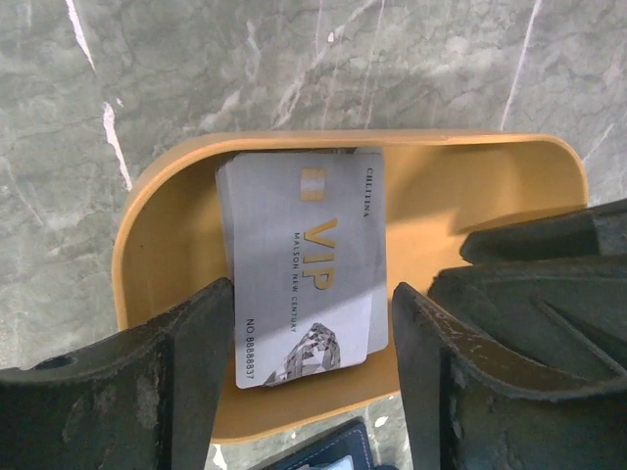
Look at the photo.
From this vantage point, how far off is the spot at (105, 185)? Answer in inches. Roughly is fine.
It's 6 in away.
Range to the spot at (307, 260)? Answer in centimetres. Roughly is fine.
It's about 15 cm away.
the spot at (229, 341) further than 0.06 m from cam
Yes
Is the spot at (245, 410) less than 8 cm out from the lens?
No
